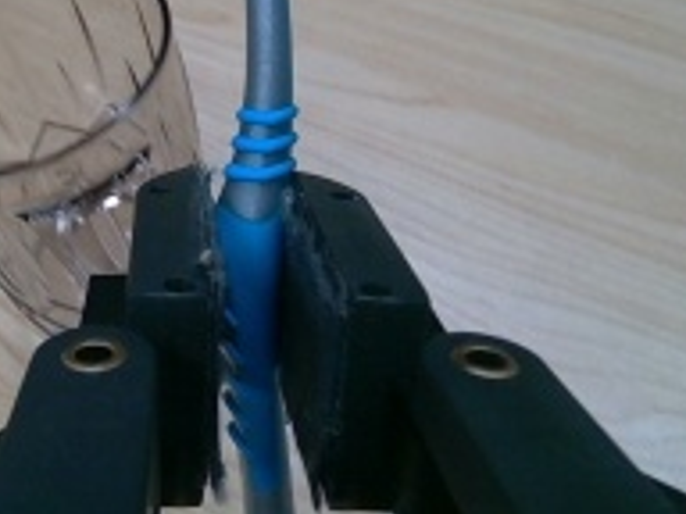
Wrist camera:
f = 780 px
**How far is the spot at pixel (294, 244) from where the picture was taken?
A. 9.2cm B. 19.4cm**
A.

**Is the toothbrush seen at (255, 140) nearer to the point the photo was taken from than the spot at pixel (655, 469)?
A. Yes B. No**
A.

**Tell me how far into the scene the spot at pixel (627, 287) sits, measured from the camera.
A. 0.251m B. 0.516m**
A.

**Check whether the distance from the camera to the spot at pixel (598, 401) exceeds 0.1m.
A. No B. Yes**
B.

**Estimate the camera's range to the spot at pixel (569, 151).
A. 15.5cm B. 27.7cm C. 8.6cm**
B.

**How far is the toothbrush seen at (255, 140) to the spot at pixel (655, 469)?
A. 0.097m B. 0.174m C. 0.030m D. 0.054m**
B.

